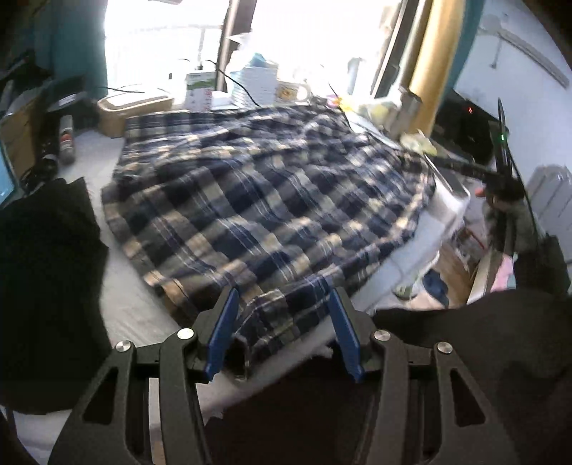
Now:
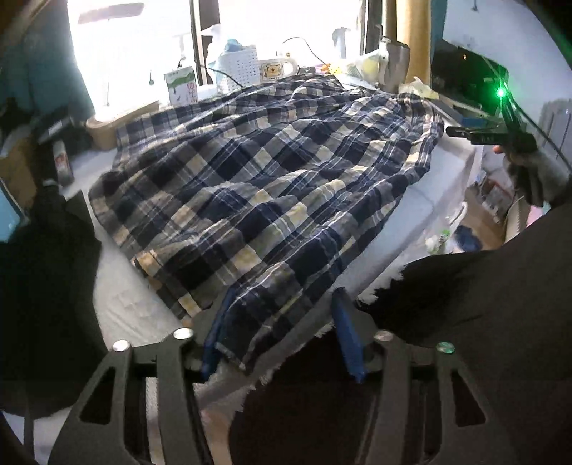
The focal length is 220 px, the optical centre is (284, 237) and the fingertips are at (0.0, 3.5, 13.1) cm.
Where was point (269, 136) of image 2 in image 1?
[282, 179]
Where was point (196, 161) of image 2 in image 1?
[213, 189]
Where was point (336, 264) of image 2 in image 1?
[323, 306]
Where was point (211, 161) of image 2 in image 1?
[227, 192]
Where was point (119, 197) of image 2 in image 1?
[132, 207]
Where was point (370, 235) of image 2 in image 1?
[354, 287]
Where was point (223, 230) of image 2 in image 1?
[242, 272]
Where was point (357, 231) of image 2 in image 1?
[343, 283]
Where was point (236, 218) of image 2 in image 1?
[252, 261]
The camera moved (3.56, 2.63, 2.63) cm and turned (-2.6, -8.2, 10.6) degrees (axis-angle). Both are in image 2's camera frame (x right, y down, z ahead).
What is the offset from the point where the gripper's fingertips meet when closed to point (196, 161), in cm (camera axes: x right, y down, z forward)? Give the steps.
In image 1: (213, 189)
Lens distortion: too large to triangulate
Depth ≈ 18.0 cm
Right of the camera ≈ -8.0 cm
Down from the camera ≈ -6.9 cm
From the fingertips = (right, down, depth) - fingertips = (-8.0, -6.9, 18.0) - (0.0, 3.5, 13.1) = (-8.0, -10.4, 4.9) cm
Between the fingers? no
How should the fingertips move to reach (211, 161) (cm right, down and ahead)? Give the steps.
In image 1: (227, 192)
Lens distortion: too large to triangulate
Depth ≈ 18.3 cm
Right of the camera ≈ -6.6 cm
Down from the camera ≈ -6.9 cm
From the fingertips = (right, down, depth) - fingertips = (-6.6, -6.9, 18.3) - (0.0, 3.5, 13.1) = (-6.6, -10.4, 5.2) cm
Between the fingers? no
